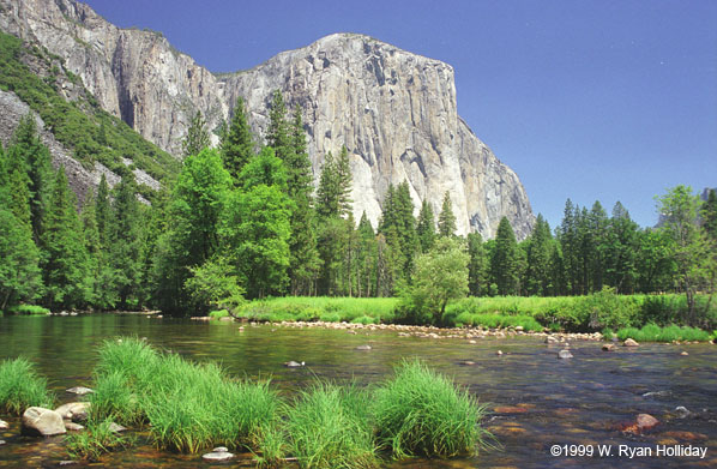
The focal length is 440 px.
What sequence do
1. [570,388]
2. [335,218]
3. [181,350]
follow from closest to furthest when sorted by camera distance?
[570,388], [181,350], [335,218]

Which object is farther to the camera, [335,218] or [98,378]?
[335,218]

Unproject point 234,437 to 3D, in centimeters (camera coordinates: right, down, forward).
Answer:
(-162, 265, 570)

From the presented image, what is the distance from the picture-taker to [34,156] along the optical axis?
5719 cm

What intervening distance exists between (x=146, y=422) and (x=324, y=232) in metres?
51.1

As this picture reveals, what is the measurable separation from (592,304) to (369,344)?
14410mm

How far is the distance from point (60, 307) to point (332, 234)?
110 ft

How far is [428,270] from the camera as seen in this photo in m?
31.0

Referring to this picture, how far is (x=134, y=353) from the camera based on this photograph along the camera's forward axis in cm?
807

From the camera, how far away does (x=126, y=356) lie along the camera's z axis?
7887 millimetres

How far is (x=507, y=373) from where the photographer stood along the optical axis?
39.4ft

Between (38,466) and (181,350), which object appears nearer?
(38,466)

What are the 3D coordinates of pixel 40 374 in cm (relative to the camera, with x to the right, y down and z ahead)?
(-742, 327, 1014)

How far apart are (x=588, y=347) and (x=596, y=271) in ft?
223

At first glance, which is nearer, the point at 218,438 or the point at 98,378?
the point at 218,438

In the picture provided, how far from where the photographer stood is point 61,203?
169ft

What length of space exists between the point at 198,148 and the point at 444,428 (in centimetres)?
5671

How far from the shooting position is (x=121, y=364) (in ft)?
25.6

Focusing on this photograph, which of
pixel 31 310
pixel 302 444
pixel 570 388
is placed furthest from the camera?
pixel 31 310

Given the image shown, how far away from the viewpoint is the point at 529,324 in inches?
1082

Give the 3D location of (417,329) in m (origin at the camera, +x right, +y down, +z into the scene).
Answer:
(3.97, 6.34, 29.16)

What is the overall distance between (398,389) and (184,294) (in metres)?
42.7

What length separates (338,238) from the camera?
58561mm
